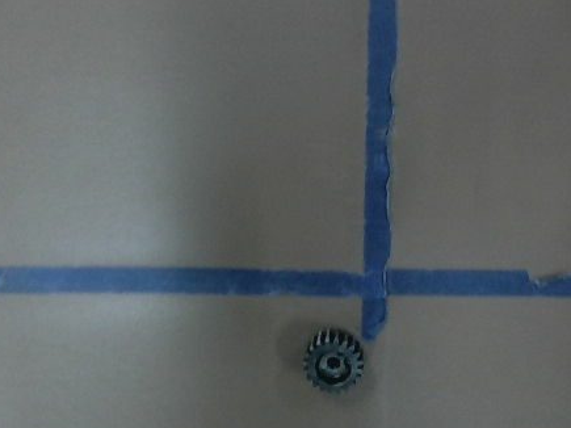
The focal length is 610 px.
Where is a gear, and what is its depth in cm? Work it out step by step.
Pixel: (335, 363)
Edges: (326, 392), (343, 331)
Size in pixels = sqrt((343 - 326)**2 + (392 - 331)**2) = 63 px
Physical size ~ 2.2 cm
Distance = focal length * physical size / size in pixels = 610 * 2.2 / 63 = 21.3 cm
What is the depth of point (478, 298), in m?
0.221
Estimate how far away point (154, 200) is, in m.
0.217
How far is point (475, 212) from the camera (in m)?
0.214
